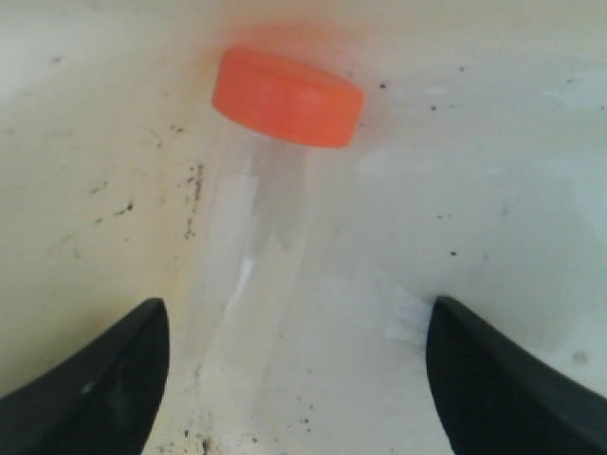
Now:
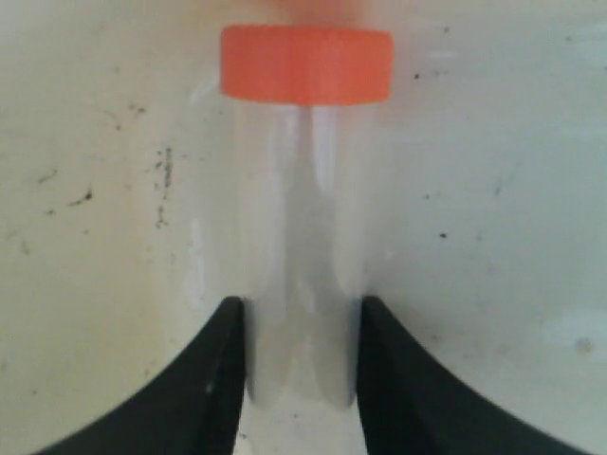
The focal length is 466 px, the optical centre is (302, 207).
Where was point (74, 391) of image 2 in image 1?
hidden
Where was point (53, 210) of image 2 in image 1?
[101, 219]
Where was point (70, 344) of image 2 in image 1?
hidden
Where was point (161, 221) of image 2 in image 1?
[189, 232]
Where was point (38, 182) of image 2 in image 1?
[91, 193]
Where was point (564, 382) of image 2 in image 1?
hidden
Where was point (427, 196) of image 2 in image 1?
[442, 218]
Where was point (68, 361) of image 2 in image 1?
hidden
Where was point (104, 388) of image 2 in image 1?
hidden
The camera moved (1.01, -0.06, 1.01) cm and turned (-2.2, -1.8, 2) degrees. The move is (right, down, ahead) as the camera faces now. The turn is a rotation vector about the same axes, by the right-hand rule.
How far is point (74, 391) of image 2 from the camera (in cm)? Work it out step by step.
Same point in image 1: hidden, so can't triangulate
Depth ≈ 11.3 cm
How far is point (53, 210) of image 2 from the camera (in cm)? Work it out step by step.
Same point in image 1: (101, 219)
Lens distortion: small
With the camera's turn undone = (101, 219) rotated by (2.2, 1.8, -2) degrees = (118, 208)
Disparity in x = 118 - 53 = 65 px
Pixels from centre = 118 - 302 = -184 px
Depth = (focal length * move right - pixels from centre * move ahead) / disparity = (466 * 1.01 - (-184) * 1.01) / 65 = (470.66 - (-185.84)) / 65 = 656.5 / 65 = 10.1 cm
